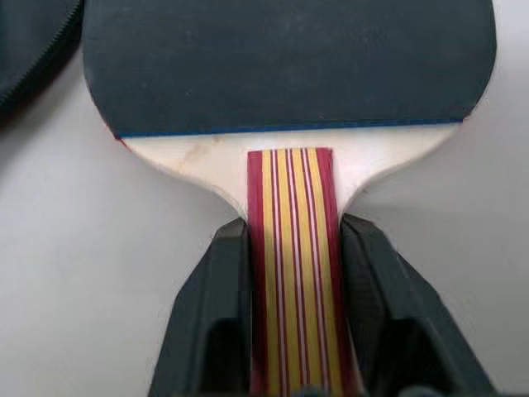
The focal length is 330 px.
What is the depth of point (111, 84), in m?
0.10
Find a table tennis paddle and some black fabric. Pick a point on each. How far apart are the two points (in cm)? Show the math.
Table tennis paddle: at (276, 103), depth ≈ 10.2 cm
Black fabric: at (177, 66), depth ≈ 10.5 cm
Gap across the image ≈ 3.5 cm
Depth gap = 10.5 - 10.2 = 0.3 cm
Straight-line distance = sqrt(gap across the image^2 + depth gap^2) = sqrt(3.5^2 + 0.3^2) = 3.5 cm
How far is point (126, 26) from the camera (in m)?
0.11
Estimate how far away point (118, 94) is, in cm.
10.4
